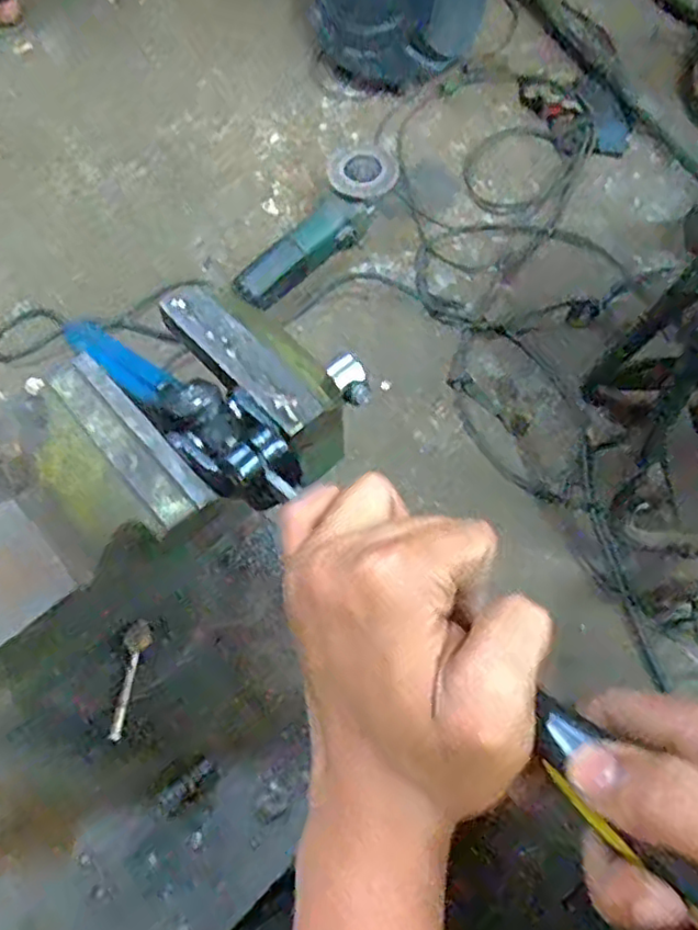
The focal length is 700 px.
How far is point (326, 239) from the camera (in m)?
0.935
